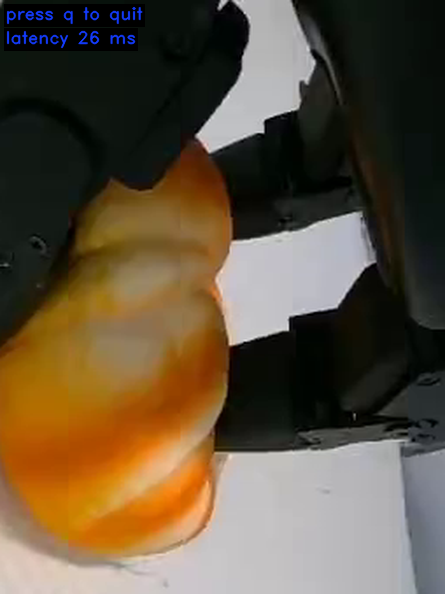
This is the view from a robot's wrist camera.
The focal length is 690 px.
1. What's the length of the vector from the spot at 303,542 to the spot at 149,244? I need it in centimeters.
18.8
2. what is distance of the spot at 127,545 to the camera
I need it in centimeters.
14.1
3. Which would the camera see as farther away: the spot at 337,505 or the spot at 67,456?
spot at 337,505
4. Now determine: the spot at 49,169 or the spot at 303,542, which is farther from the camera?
spot at 303,542
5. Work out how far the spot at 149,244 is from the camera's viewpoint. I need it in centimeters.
11.7
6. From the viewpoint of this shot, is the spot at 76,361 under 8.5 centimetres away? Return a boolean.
false
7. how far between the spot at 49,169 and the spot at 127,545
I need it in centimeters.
8.4
